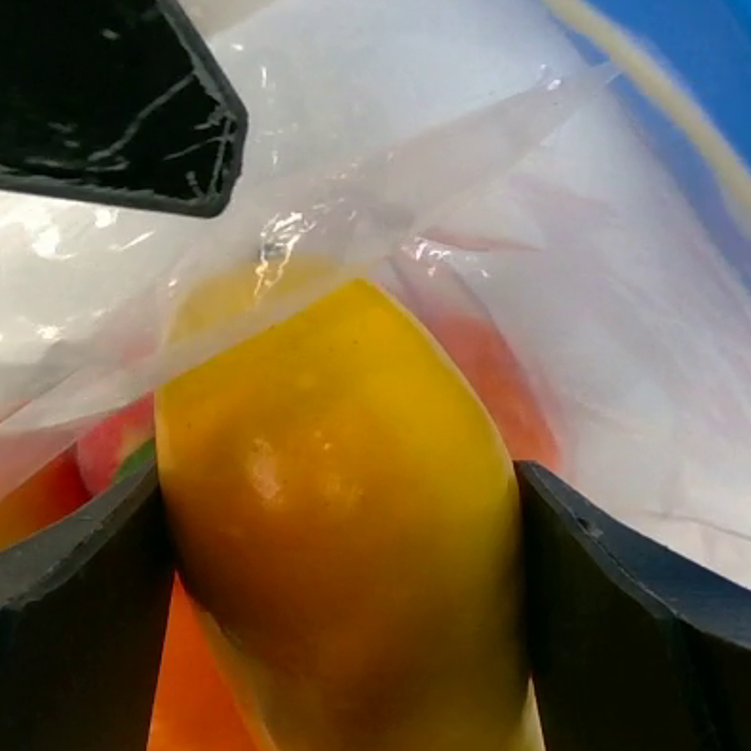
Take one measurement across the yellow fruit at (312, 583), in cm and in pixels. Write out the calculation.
Physical size ≈ 5.6 cm
Endpoints: (191, 611), (521, 536)
Size in the image = √((521 − 191)² + (611 − 536)²) = 338 px
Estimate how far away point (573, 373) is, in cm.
28.9
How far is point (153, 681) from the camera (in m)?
0.123
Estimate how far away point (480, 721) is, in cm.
11.9
